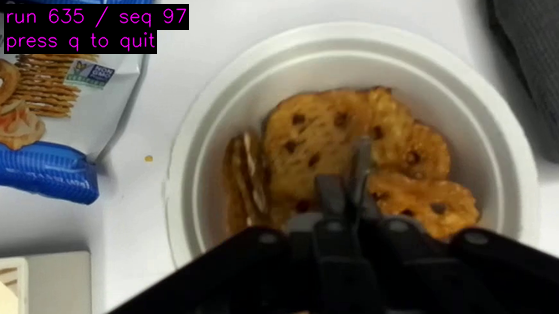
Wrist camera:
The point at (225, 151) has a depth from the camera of 222 mm.
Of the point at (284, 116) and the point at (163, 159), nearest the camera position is the point at (284, 116).
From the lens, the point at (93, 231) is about 265 mm away.
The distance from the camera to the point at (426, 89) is 210 mm.
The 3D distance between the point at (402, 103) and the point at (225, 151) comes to 84 mm.
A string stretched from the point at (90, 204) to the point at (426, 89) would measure 175 mm.
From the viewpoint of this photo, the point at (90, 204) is 242 mm away.
